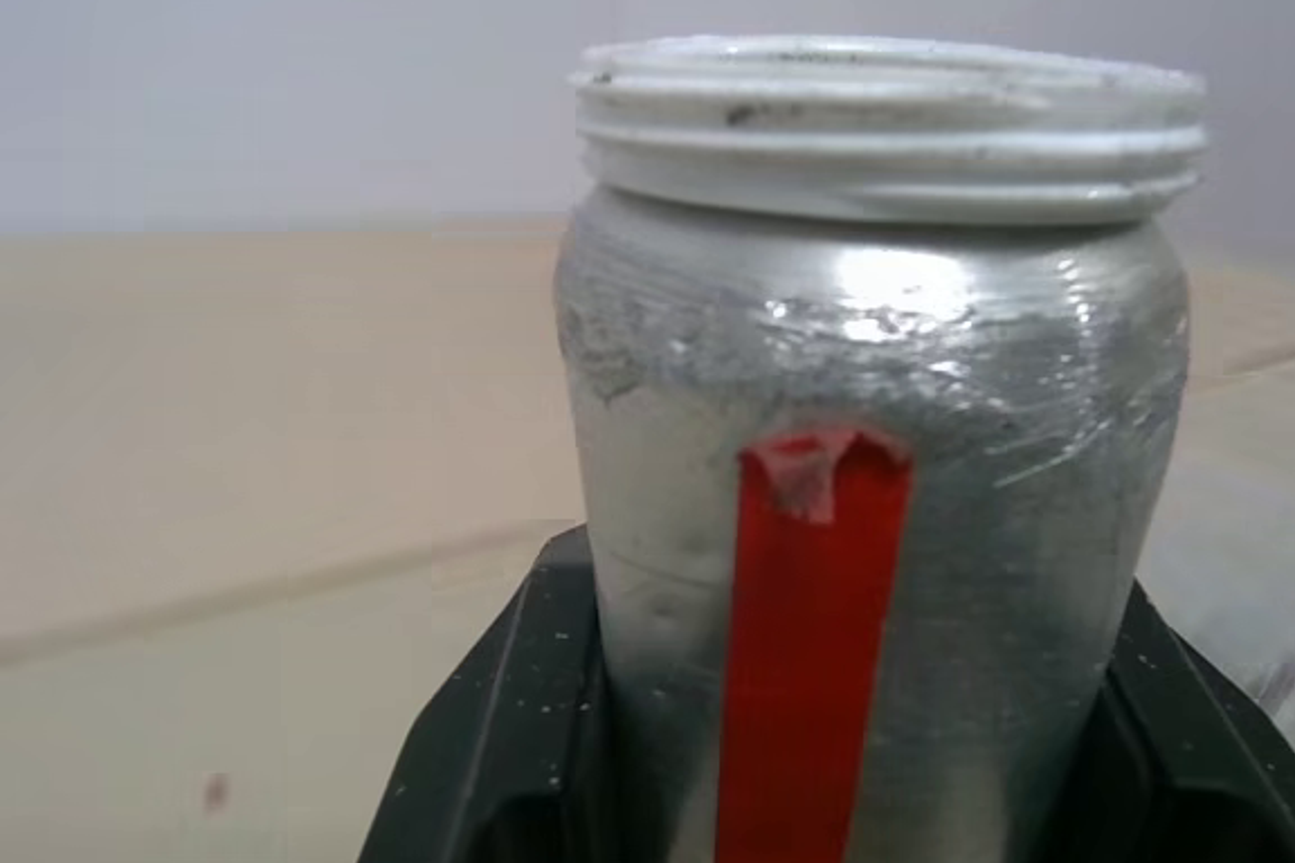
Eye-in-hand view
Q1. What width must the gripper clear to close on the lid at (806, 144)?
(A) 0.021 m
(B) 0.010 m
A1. B

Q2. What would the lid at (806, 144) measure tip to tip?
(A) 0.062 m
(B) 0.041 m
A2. B

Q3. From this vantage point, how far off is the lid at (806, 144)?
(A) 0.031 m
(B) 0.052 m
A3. B

